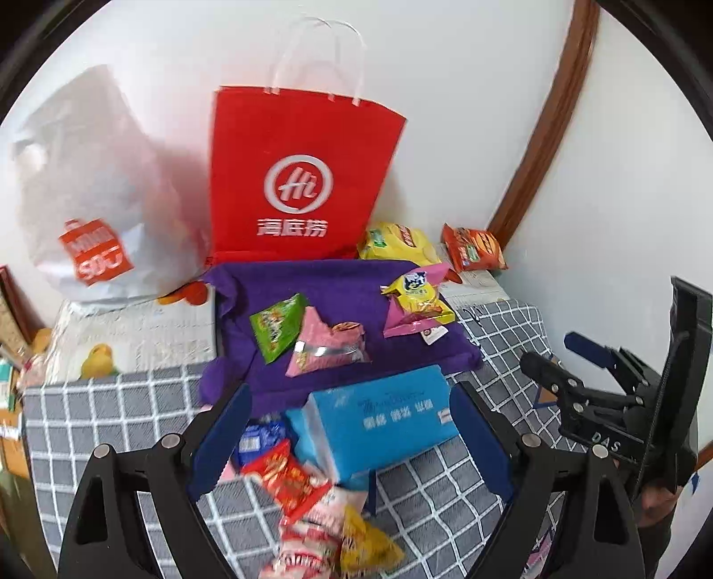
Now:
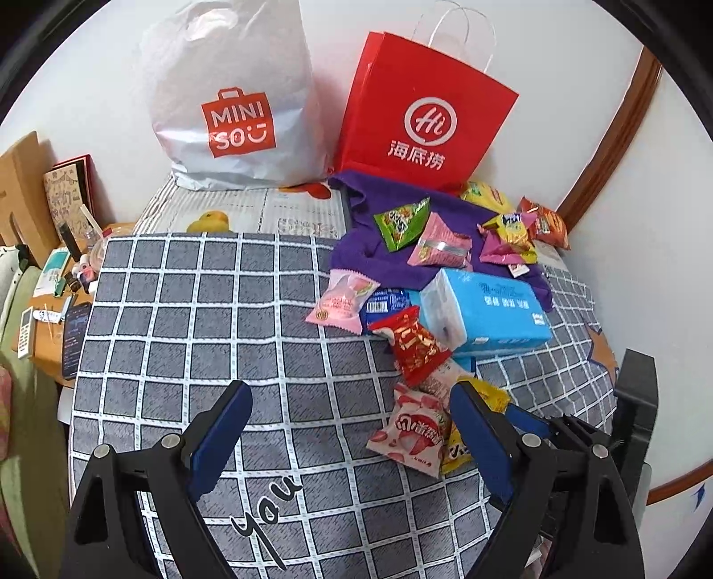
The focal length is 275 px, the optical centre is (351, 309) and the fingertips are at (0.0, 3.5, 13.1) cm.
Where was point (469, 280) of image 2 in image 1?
[345, 402]
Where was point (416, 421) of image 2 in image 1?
[301, 556]
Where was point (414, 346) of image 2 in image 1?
[285, 490]
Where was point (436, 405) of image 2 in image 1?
[323, 537]
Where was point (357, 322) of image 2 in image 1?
[229, 467]
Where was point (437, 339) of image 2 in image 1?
[316, 470]
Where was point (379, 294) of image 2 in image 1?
[250, 428]
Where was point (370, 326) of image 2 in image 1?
[242, 469]
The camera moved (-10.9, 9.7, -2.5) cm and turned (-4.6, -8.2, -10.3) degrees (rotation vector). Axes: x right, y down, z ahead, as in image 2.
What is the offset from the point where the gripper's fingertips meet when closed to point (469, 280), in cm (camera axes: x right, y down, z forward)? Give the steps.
Match in image 1: (345, 402)
Lens distortion: too large to triangulate
Depth by eye ≈ 26.9 cm
Right of the camera ≈ 12.5 cm
Down from the camera ≈ -3.1 cm
Offset = (right, down, depth) - fingertips = (12.5, -3.1, 26.9) - (0.0, 3.5, 13.1) = (12.5, -6.6, 13.8) cm
Would closing now pinch that exact spot? no
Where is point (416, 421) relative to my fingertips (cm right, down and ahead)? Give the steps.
Match in image 1: (301, 556)
Lens distortion: too large to triangulate
Depth by eye ≈ 20.8 cm
Right of the camera ≈ 5.4 cm
Down from the camera ≈ 9.2 cm
Offset = (right, down, depth) - fingertips = (5.4, 9.2, 20.8) - (0.0, 3.5, 13.1) = (5.4, 5.7, 7.7) cm
Would closing now pinch that exact spot? no
